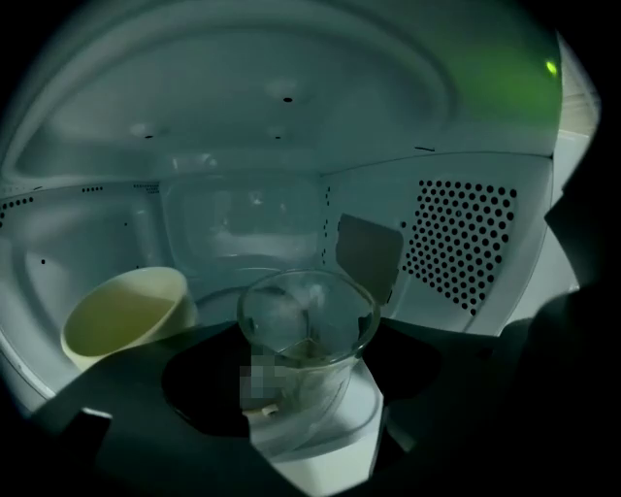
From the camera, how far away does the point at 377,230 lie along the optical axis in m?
0.123

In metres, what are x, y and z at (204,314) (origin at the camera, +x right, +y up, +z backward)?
(-0.123, -0.087, -0.145)

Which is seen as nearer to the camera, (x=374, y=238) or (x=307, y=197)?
(x=374, y=238)

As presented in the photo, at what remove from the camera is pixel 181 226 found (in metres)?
0.195

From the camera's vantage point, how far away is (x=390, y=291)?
0.350 feet

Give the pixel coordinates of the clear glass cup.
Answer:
(307, 330)

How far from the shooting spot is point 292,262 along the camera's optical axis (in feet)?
0.850

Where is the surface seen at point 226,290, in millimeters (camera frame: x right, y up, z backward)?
(-115, -69, -190)

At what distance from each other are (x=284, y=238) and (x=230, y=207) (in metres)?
0.103

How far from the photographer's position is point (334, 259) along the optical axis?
216mm

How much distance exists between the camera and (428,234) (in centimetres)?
7.5

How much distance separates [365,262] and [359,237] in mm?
28

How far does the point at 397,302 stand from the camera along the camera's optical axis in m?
0.099

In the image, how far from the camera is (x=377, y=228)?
0.123m

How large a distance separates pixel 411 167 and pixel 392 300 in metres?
0.101

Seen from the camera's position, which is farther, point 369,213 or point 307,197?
point 307,197

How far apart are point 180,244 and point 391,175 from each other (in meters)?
0.300

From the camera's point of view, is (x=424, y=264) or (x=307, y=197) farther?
(x=307, y=197)
